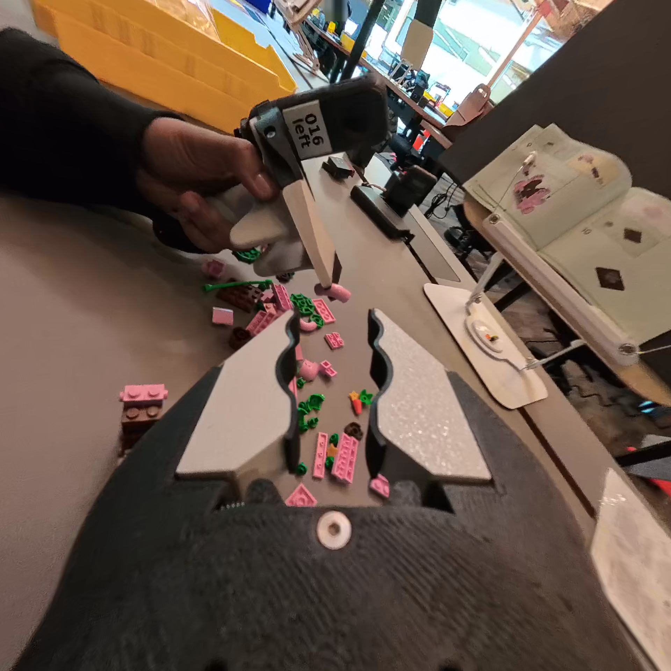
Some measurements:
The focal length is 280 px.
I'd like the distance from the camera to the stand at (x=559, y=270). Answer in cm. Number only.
30.4
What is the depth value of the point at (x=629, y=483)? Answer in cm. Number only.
41.0
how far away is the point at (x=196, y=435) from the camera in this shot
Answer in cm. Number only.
7.1
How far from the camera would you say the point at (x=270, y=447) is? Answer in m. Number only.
0.068
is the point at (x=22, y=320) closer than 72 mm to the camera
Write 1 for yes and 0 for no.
0
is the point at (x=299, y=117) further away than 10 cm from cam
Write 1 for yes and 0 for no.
1
